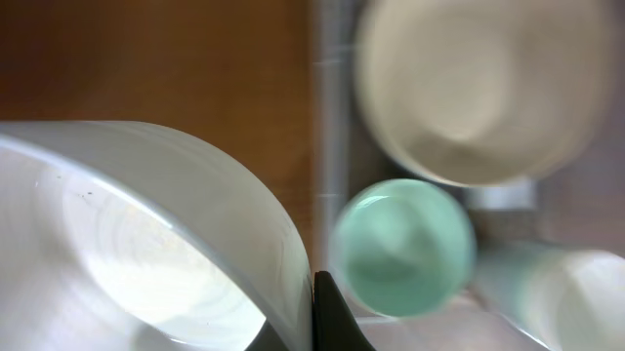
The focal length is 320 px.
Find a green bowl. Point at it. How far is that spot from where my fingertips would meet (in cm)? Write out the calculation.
Where the fingertips would meet: pixel (310, 288), depth ≈ 9.5 cm
Green bowl: pixel (404, 239), depth ≈ 33.0 cm
Forward = object depth − fingertip depth = 33.0 − 9.5 = 23.5 cm
Right of the fingertips ≈ 9.6 cm
Down from the fingertips ≈ 3.2 cm
Distance = √(forward² + right² + down²) = √(23.5² + 9.6² + 3.2²) = 25.6 cm
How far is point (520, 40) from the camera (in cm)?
29.0
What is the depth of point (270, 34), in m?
0.324
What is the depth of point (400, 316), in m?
0.284
